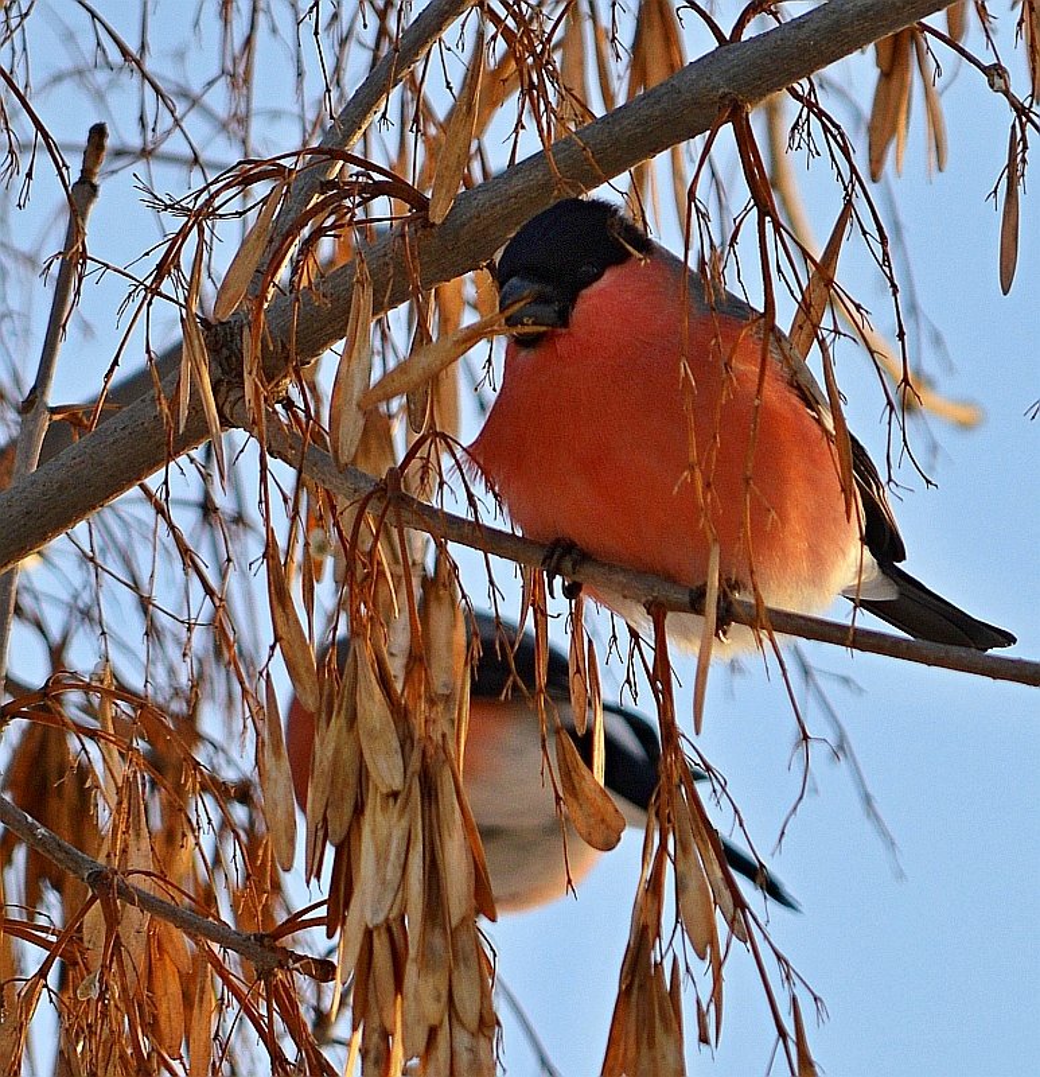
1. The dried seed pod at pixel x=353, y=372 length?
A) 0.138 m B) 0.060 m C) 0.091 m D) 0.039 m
D
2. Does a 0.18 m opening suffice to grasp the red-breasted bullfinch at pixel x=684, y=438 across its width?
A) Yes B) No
A
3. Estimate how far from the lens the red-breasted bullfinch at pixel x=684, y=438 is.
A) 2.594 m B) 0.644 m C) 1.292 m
B
